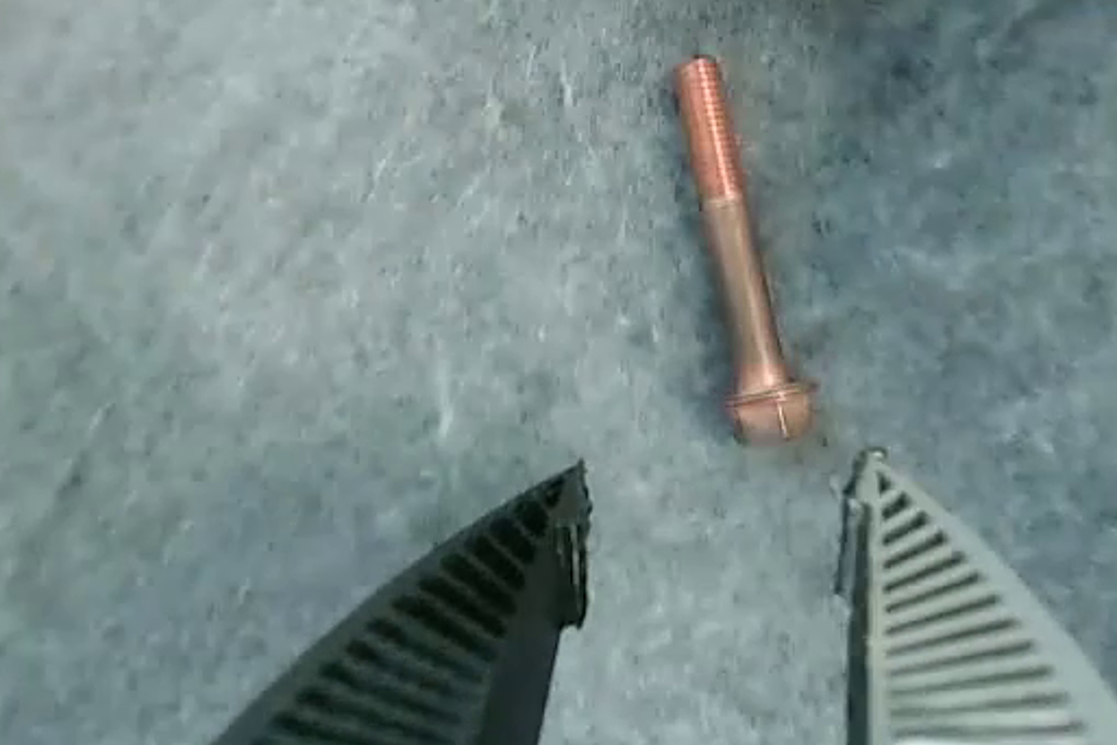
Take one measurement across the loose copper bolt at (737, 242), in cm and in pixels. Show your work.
True size: about 7.6 cm
Edge pixels: (701, 56), (777, 441)
Size in the image = sqrt((777 - 701)^2 + (441 - 56)^2) = 392 px
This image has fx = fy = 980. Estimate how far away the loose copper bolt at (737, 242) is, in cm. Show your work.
Depth = focal length * true size / size in the image = 980 * 7.6 / 392 = 19.0 cm
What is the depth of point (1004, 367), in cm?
18.7
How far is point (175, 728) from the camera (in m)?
0.217
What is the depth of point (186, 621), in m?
0.216
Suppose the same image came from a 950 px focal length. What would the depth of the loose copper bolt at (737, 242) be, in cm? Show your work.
Depth = focal length * true size / size in the image = 950 * 7.6 / 392 = 18.4 cm
